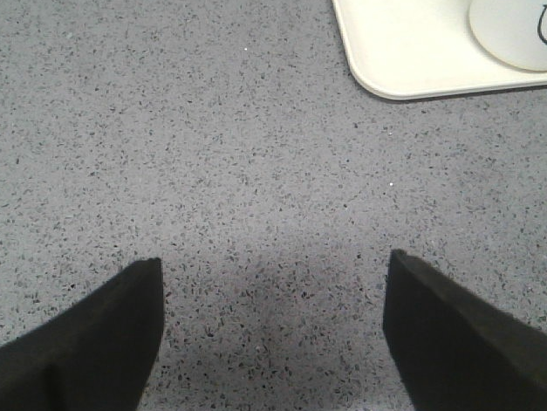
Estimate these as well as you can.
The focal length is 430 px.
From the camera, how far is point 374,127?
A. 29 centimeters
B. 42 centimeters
A. 29 centimeters
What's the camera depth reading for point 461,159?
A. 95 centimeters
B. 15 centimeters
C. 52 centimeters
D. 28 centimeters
D. 28 centimeters
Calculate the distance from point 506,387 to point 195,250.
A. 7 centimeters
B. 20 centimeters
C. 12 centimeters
B. 20 centimeters
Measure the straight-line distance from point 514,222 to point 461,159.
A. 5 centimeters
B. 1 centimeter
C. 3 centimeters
A. 5 centimeters
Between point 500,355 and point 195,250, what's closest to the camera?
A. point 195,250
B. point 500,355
B. point 500,355
